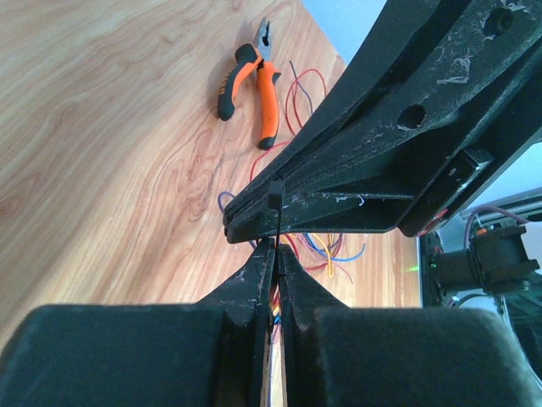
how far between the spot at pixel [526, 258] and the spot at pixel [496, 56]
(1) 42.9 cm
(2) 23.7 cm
(1) 42.9 cm
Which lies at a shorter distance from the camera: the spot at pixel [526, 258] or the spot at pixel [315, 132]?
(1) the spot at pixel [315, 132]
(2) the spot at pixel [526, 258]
(1) the spot at pixel [315, 132]
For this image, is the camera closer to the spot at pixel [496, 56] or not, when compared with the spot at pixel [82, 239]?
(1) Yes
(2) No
(1) Yes
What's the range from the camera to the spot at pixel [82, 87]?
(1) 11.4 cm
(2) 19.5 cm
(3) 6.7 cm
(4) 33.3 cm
(2) 19.5 cm
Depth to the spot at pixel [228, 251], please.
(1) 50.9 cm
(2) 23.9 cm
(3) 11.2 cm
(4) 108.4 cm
(2) 23.9 cm
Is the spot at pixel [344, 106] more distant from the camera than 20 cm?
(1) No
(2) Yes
(1) No
